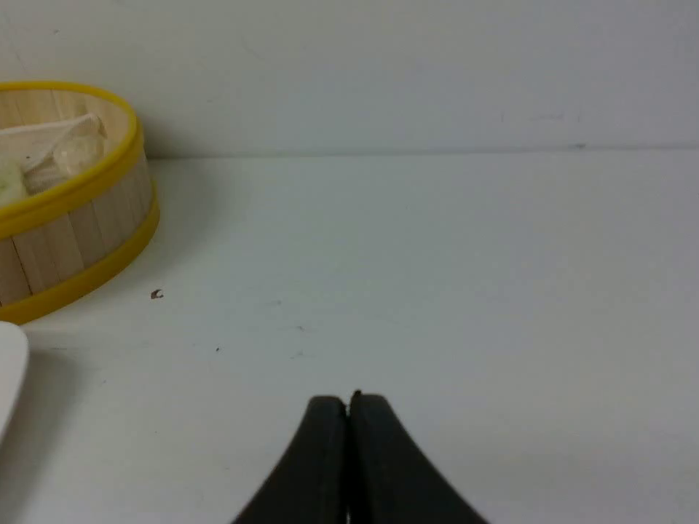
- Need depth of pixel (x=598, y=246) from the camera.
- 452 millimetres.
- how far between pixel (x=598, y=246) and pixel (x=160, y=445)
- 307 millimetres.
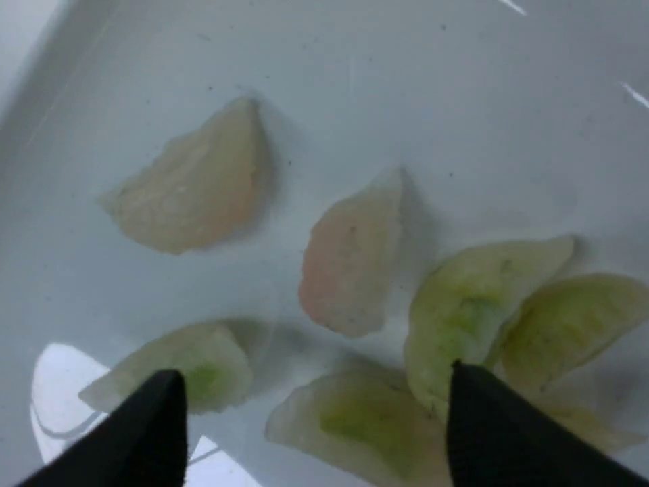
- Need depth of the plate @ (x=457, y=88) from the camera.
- 159 millimetres.
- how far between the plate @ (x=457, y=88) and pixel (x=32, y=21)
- 114 millimetres.
